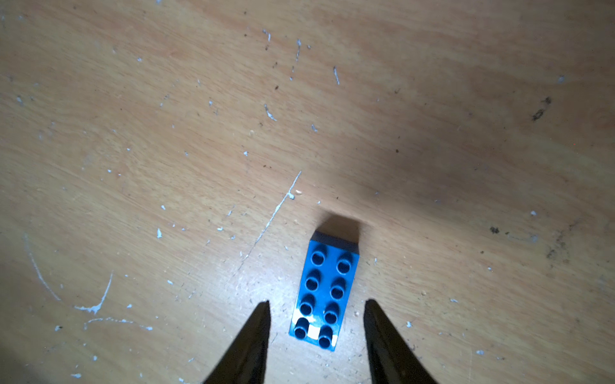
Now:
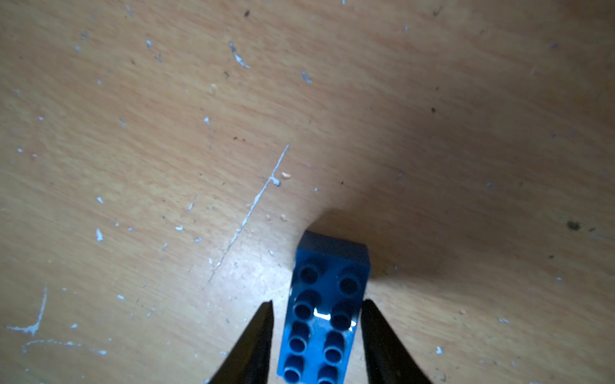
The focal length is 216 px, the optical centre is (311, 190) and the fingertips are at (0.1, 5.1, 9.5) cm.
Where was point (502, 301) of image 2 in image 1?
[451, 285]
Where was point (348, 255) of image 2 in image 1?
[343, 247]
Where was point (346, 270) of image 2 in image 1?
[342, 257]
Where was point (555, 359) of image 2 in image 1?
[493, 331]
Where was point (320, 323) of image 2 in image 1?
[323, 294]
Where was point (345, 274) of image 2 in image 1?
[341, 259]
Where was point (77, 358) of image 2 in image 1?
[127, 334]
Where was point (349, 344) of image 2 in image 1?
[342, 311]
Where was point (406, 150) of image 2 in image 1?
[380, 176]
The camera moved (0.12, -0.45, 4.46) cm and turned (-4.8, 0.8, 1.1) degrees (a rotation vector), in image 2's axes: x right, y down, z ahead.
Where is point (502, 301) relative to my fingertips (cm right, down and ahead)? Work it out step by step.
In image 1: (451, 285)
Lens distortion: small
With the camera's turn undone = (451, 285) rotated by (4.8, -0.8, -1.1) degrees = (444, 261)
Parallax in x = 444 - 502 = -58 px
Pixels from centre = 444 - 311 = 133 px
Depth = (focal length × move right - pixels from centre × move ahead) / parallax = (216 × 0.12 - 133 × 4.46) / (-58) = (25.92 - 593.18) / (-58) = -567.26 / (-58) = 9.8 cm
Right of the camera ≈ 8.7 cm
Down from the camera ≈ 4.7 cm
Offset = (right, down, depth) - fingertips = (8.7, 4.7, 9.8) - (0.1, 5.1, 9.5) = (8.6, -0.4, 0.3) cm
Would the fingertips close on that exact spot? no
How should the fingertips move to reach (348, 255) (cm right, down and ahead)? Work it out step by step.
In image 1: (343, 247)
Lens distortion: small
With the camera's turn undone = (343, 247) rotated by (4.8, -0.8, -1.1) degrees = (340, 227)
Parallax in y = 227 - 255 = -28 px
Pixels from centre = 227 - 190 = 37 px
Depth = (focal length × move down - pixels from centre × move ahead) / parallax = (216 × (-0.45) - 37 × 4.46) / (-28) = (-97.2 - 165.02) / (-28) = -262.22 / (-28) = 9.4 cm
Right of the camera ≈ 1.6 cm
Down from the camera ≈ 2.6 cm
Offset = (right, down, depth) - fingertips = (1.6, 2.6, 9.4) - (0.1, 5.1, 9.5) = (1.5, -2.5, -0.1) cm
Would the fingertips close on that exact spot? no
